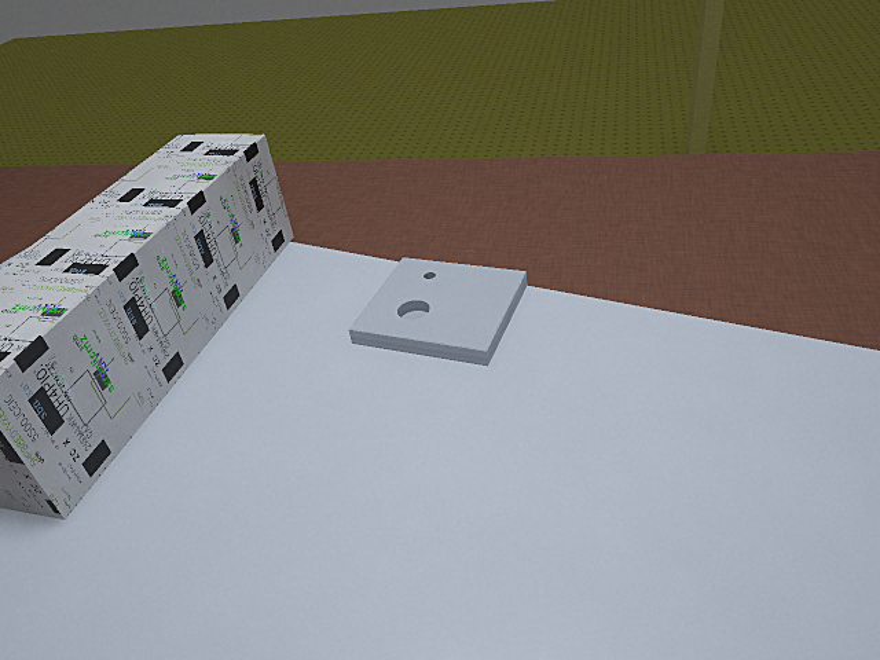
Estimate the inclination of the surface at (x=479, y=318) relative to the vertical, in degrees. 90
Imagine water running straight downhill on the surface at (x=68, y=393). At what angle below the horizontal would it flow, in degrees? 90
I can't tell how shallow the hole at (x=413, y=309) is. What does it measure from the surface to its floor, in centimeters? 0.7
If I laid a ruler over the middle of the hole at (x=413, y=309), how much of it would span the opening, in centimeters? 1.6
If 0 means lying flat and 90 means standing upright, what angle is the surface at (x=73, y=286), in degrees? 0
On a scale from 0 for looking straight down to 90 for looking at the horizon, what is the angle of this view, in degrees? 52
